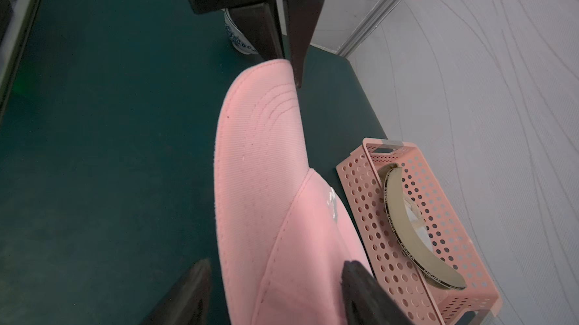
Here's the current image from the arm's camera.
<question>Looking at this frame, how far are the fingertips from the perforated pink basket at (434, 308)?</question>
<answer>Looks like 34.4 centimetres.</answer>
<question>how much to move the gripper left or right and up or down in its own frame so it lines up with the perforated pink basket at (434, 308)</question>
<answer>You'd move 22.3 centimetres to the right and 23.3 centimetres down.</answer>
